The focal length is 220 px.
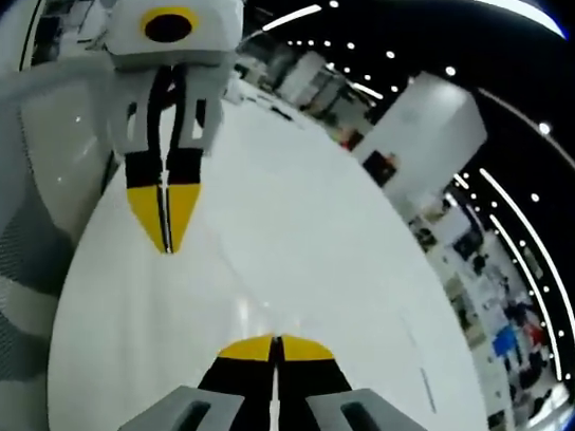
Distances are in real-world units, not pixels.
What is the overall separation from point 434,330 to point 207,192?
27.72 inches

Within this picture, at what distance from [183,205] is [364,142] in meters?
3.509

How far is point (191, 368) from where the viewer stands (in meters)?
0.148

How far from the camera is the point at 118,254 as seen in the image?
17.4 centimetres

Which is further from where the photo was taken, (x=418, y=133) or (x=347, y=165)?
(x=418, y=133)

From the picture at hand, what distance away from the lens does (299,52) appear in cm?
418.3

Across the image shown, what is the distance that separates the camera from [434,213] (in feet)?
7.309

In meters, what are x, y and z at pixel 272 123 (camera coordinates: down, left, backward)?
(-0.370, 0.057, -0.838)

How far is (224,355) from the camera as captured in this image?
75 mm

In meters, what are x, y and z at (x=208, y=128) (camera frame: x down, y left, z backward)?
(-0.057, 0.050, -0.130)

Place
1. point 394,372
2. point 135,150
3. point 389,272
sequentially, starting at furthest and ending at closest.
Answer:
1. point 389,272
2. point 394,372
3. point 135,150

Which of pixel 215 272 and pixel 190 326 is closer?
pixel 190 326

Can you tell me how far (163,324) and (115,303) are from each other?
0.048 metres

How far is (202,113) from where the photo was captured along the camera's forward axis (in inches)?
5.00

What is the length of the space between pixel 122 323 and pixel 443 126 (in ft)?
11.615

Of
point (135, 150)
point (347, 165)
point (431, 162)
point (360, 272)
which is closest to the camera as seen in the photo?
point (135, 150)

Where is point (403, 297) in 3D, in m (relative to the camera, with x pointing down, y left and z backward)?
(0.207, -0.303, -0.496)

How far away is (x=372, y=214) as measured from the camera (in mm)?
787

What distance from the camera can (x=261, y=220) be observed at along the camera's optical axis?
0.359 meters

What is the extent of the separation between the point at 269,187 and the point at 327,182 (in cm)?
30.4

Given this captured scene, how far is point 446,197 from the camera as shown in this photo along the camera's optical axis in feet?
8.710

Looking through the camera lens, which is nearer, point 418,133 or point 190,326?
point 190,326

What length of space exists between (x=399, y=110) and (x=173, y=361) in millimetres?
3713
